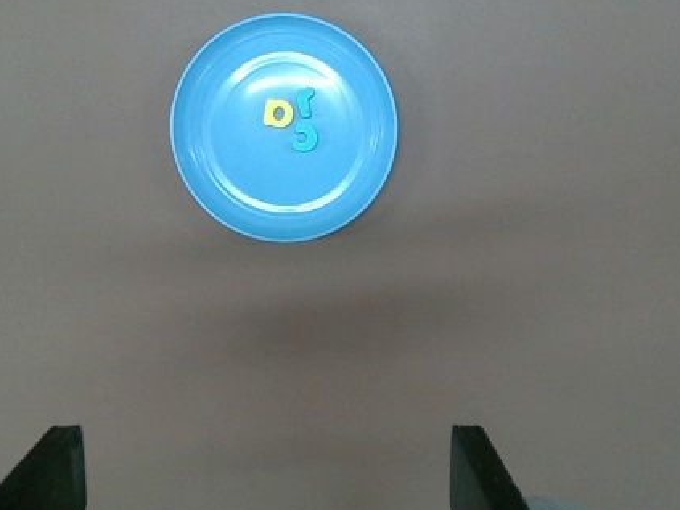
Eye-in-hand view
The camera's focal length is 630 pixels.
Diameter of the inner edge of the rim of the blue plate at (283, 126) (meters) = 0.187
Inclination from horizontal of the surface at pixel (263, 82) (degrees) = 1
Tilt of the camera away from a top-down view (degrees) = 14
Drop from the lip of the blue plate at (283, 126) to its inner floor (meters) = 0.019
